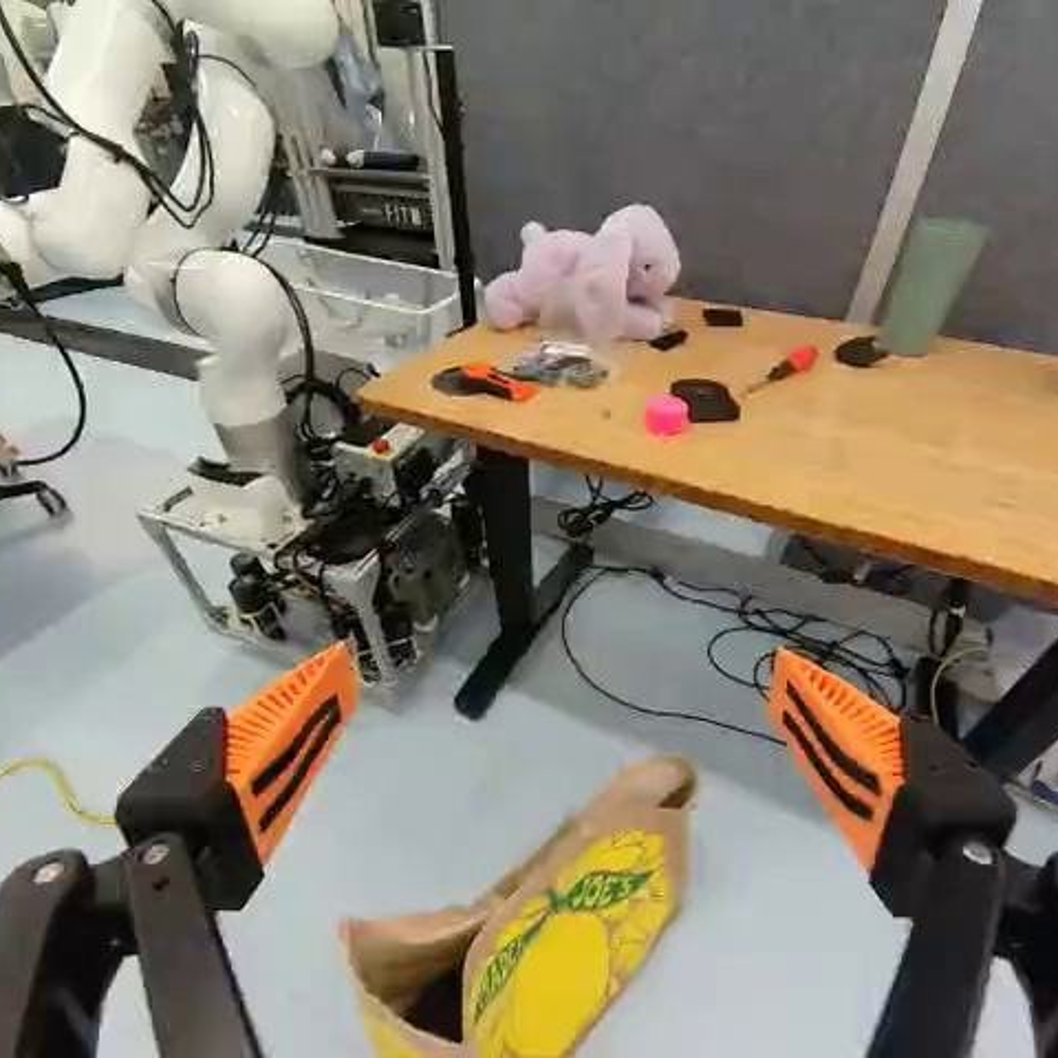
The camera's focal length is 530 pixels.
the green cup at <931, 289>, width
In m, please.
0.091 m
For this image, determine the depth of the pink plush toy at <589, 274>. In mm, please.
735 mm
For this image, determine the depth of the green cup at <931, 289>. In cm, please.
71.5 cm
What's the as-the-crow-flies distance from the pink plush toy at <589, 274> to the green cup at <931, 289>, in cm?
47.0 cm
